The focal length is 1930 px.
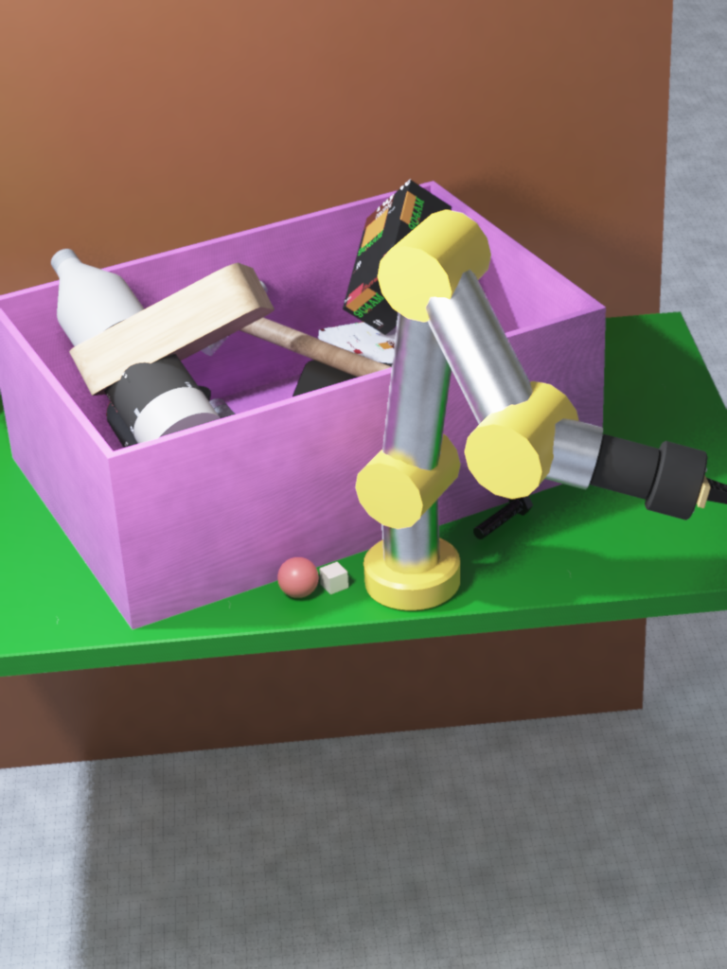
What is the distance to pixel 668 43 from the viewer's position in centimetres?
257.9

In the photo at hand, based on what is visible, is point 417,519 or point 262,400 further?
point 262,400

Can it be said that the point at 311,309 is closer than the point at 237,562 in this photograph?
No

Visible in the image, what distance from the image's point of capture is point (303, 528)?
2.129m

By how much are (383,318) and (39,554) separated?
0.494 m

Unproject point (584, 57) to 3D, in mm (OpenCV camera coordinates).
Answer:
(295, -570, 2580)

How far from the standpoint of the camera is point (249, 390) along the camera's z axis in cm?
249.0

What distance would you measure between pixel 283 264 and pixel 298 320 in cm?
8.5

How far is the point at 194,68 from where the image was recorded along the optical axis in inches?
100.04

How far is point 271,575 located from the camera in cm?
214.1

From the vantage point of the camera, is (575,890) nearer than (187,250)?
No

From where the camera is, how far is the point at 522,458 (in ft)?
5.889

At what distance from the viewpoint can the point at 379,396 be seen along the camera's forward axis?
208.9 cm

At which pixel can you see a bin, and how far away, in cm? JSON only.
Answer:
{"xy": [175, 325], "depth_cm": 206.6}

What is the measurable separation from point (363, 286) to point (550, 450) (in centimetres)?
55.7

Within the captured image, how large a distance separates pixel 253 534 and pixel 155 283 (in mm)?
412

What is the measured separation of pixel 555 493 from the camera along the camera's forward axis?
7.433 ft

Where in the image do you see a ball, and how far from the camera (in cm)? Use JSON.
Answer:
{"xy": [297, 577], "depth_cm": 209.1}

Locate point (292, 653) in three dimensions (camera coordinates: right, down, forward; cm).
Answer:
(-11.3, 27.0, 309.0)
